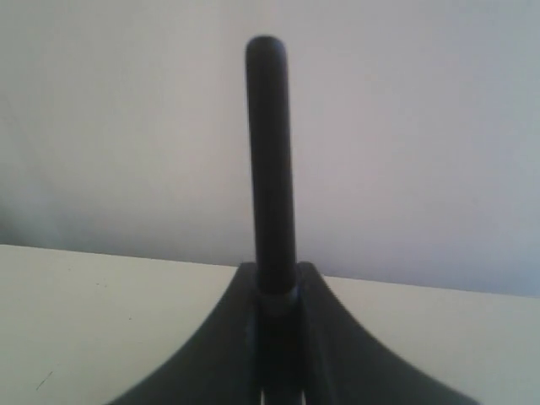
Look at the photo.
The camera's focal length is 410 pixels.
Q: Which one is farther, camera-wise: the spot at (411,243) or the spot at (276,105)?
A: the spot at (411,243)
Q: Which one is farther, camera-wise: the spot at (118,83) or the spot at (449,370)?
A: the spot at (118,83)
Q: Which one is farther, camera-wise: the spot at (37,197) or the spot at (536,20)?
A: the spot at (37,197)
